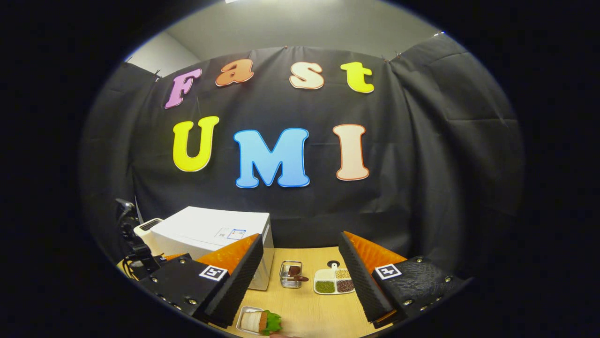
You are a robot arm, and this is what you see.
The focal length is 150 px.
Which has more distance from the camera: pixel (248, 172) or pixel (324, 266)?
Pixel (248, 172).
Which has more distance from the camera: pixel (205, 158) or pixel (345, 280)?
Pixel (205, 158).
Which has more distance from the camera: pixel (362, 122) or pixel (292, 275)?
Pixel (362, 122).
I'm checking: pixel (245, 210) further than 1 m from the camera? Reply YES or NO.
NO.
